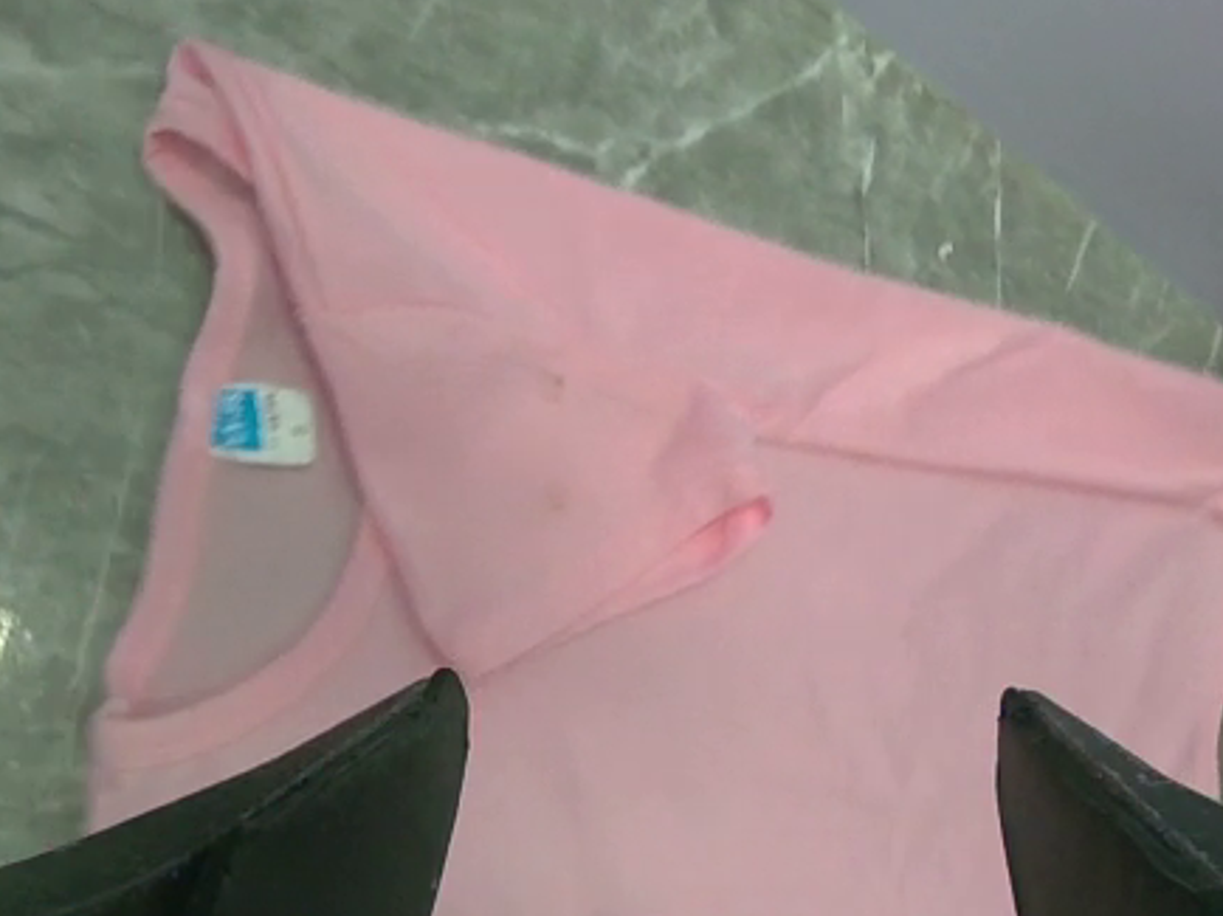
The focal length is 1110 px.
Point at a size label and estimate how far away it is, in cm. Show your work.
Location: (263, 426)
Endpoints: (261, 462), (267, 383)
Size in the image = sqrt((267 - 261)^2 + (462 - 383)^2) = 79 px
True size: about 2.5 cm
Depth = focal length * true size / size in the image = 1110 * 2.5 / 79 = 35.1 cm
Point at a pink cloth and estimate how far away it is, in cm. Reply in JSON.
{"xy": [734, 511], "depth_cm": 45.5}
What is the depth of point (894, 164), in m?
0.55
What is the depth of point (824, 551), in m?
0.49
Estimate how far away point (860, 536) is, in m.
0.50
